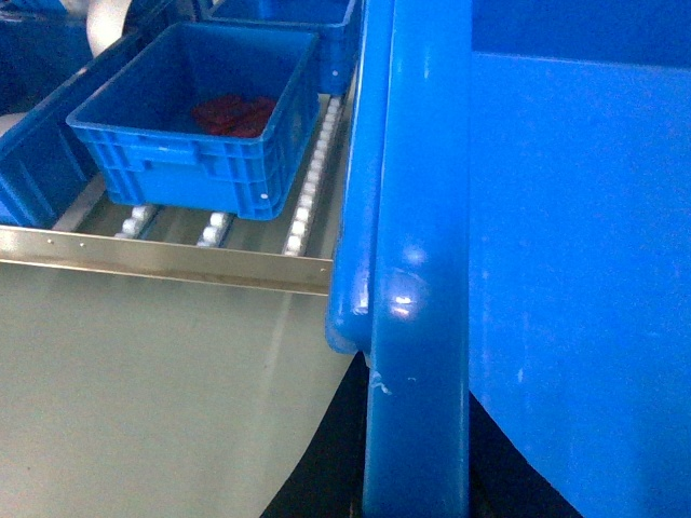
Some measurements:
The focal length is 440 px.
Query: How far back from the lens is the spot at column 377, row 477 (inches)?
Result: 2.5 in.
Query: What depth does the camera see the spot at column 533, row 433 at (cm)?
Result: 21.2 cm.
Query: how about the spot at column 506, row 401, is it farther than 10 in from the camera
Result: No.
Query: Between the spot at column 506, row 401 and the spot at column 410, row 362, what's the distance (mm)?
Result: 174 mm.
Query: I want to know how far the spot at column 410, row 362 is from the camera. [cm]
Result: 6.7 cm.
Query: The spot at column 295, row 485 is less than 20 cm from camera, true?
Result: Yes.
